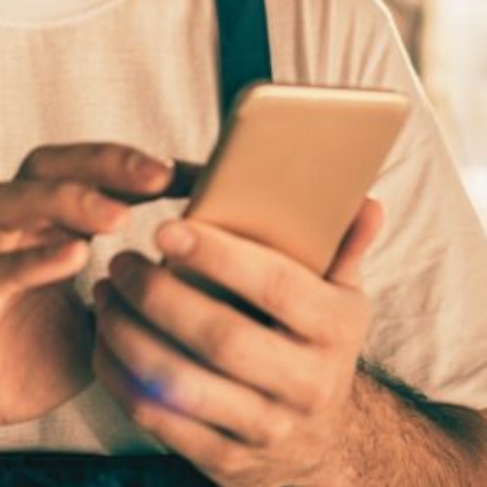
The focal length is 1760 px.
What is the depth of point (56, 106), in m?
1.114
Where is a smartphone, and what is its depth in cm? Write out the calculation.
Position in the image: (298, 166)
Edges: (211, 223), (404, 96)
Apparent size = √((404 − 211)² + (223 − 96)²) = 231 px
Real size ≈ 11.0 cm
Distance = focal length × real size ÷ apparent size = 1760 × 11.0 ÷ 231 = 83.8 cm
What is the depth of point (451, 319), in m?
1.169
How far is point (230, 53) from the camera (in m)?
1.096
